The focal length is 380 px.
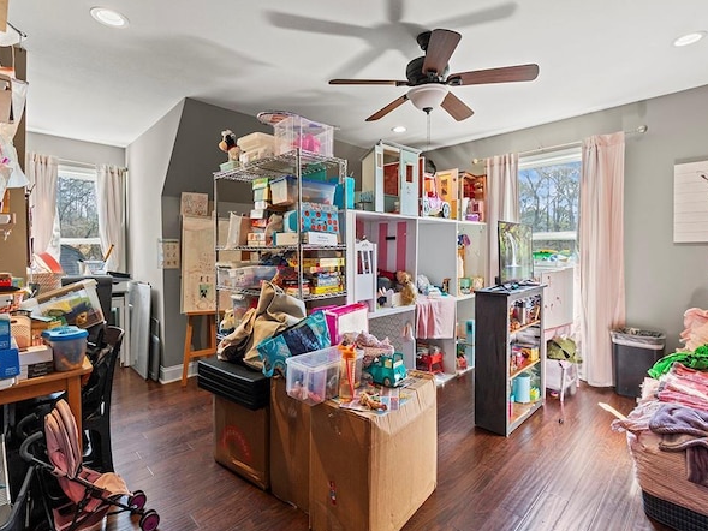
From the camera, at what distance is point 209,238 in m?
3.83

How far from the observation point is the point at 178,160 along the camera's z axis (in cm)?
356

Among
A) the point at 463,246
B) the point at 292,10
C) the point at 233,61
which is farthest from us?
the point at 463,246

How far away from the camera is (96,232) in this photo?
4.70 metres

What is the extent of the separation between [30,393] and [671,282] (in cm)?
448

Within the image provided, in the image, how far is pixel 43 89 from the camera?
3.18 m

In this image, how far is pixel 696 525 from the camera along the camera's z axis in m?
1.64

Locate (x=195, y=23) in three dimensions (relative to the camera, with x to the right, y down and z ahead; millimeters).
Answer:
(-916, -1401, 2231)

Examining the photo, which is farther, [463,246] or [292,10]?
[463,246]

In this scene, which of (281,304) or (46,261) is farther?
(46,261)

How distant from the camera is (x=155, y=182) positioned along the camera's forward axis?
3.85 metres

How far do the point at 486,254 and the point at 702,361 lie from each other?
2170 millimetres

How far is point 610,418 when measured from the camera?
2.85 metres

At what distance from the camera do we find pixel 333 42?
2456mm

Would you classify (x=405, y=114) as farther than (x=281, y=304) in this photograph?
Yes

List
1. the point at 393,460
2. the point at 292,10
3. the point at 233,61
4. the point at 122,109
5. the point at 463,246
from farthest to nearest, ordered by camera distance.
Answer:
the point at 463,246, the point at 122,109, the point at 233,61, the point at 292,10, the point at 393,460

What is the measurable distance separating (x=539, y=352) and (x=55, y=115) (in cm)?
495

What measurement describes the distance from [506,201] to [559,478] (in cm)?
285

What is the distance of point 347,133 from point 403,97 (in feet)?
6.47

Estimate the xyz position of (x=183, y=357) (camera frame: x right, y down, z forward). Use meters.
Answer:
(-1.68, 0.91, 3.77)

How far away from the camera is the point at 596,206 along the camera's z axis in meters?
3.55

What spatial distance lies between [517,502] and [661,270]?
2.62m

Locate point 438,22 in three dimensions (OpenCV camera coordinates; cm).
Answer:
(49, -142, 222)
